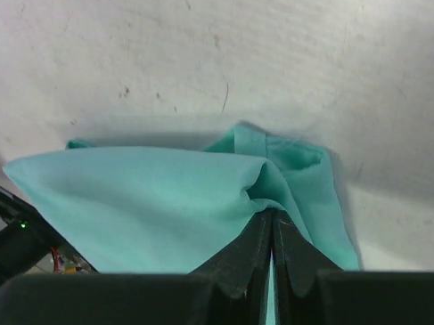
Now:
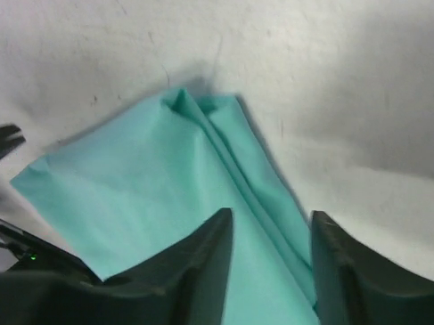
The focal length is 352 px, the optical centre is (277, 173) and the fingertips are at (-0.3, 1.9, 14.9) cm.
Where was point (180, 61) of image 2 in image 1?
[249, 76]
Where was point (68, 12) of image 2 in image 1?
out of view
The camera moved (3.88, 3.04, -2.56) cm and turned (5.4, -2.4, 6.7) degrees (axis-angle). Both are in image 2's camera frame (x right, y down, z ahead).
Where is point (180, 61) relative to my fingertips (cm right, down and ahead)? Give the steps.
Match in image 1: (249, 76)
Lens distortion: small
Without the rotation = (249, 76) rotated by (-5.4, 2.4, -6.7) degrees = (255, 114)
Shift in x = 255 - 180 = 75 px
Pixels from centre = 255 - 277 = -22 px
Depth = (focal length × move right - pixels from centre × move ahead) / shift = (352 × 3.88 - (-22) × (-2.56)) / 75 = (1365.76 - 56.32) / 75 = 1309.44 / 75 = 17.5 cm
Right of the camera = (x - centre x) × depth / focal length = (180 - 277) × 17.5 / 352 = -4.8 cm
Down from the camera = (y - centre y) × depth / focal length = (61 - 173) × 17.5 / 352 = -5.6 cm
From the fingertips = (right, down, depth) - fingertips = (-4.8, -5.6, 17.5) - (-0.3, 1.9, 14.9) = (-4.5, -7.5, 2.6) cm
If I closed now, would that point be between the fingertips? no
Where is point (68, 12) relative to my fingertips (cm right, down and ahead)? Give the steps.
Match in image 1: out of view, so can't triangulate
Estimated depth ≈ 18.6 cm
Right of the camera ≈ -11.3 cm
Down from the camera ≈ -8.6 cm
From the fingertips = (right, down, depth) - fingertips = (-11.3, -8.6, 18.6) - (-0.3, 1.9, 14.9) = (-11.0, -10.5, 3.7) cm
If I closed now, would that point be between the fingertips? no
